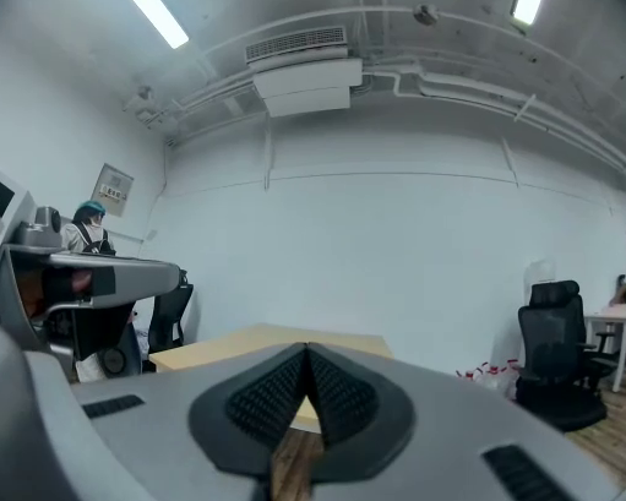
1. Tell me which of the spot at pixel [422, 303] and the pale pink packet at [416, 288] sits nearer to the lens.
Not found
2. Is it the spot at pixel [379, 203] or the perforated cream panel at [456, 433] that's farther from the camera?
Not visible
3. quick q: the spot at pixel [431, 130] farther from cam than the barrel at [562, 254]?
Not in frame
